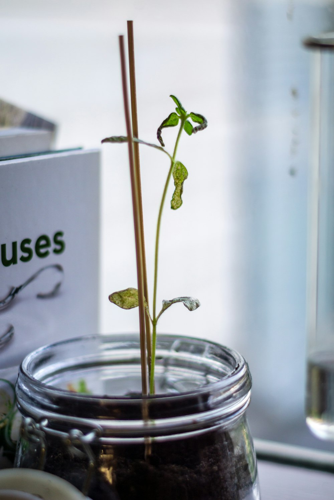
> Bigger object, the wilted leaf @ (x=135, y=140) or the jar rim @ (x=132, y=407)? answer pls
The jar rim, by longest dimension.
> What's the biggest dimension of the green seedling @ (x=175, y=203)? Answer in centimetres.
My estimate is 12.8 cm.
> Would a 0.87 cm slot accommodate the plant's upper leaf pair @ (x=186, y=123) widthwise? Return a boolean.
false
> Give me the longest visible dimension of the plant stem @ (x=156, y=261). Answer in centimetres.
Estimated 12.3 cm.
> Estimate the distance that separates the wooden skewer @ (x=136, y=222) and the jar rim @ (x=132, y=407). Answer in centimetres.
roughly 7.7 cm
